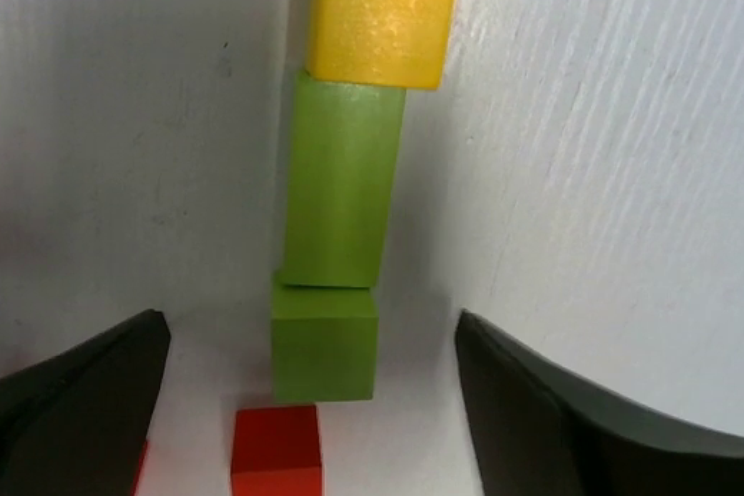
If the gripper wants to steer clear of the yellow cube near 384,15, which way should it move laterally? Answer: Left
When the green cube near 326,340 is moved to the green bar, is the motion up or down in the image? Answer: Up
Image-space vertical direction needed to move the small red cube near 273,469 onto the yellow cube near 384,15: up or down? Answer: Up
